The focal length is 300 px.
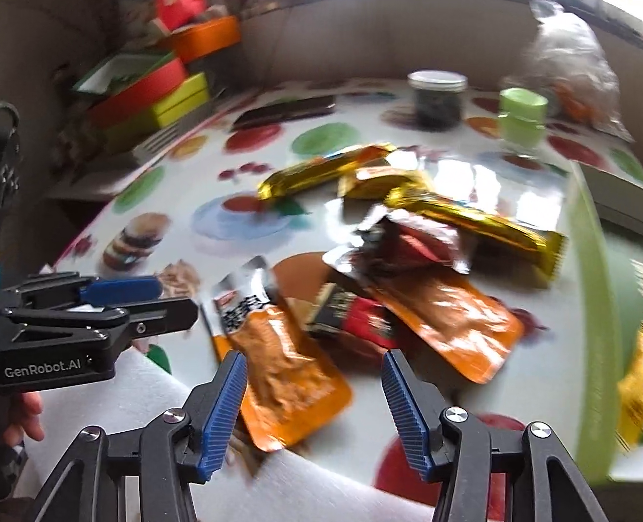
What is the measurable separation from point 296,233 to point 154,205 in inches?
8.12

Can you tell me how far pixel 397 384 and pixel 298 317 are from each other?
0.085 meters

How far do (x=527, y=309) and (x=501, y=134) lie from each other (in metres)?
0.226

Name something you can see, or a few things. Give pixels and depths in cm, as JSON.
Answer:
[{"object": "green-lidded cup", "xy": [522, 117], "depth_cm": 23.4}, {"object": "orange pouch", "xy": [288, 365], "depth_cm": 14.5}, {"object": "dark jar", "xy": [436, 97], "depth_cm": 30.4}, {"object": "short gold packet", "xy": [375, 180], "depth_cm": 22.5}, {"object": "crumpled silver-and-red wrapper", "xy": [404, 244], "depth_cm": 16.0}, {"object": "small red-and-black packet", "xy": [354, 322], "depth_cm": 14.8}]

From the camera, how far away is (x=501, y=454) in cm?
5.9

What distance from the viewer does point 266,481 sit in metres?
0.109

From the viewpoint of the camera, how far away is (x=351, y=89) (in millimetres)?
482

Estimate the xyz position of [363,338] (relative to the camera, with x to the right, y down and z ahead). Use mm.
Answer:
(21, 38, 145)

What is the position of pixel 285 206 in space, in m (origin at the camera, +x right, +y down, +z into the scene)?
(-0.030, -0.047, 0.251)

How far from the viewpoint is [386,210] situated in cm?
20.2

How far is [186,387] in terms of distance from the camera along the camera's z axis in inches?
5.95

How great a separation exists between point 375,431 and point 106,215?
0.415m

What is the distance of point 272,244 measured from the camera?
0.221 meters

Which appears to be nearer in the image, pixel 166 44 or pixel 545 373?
pixel 545 373

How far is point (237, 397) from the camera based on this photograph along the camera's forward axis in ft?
0.320

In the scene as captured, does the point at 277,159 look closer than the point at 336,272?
No

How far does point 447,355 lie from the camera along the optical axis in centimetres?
13.0

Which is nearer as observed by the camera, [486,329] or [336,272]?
[486,329]
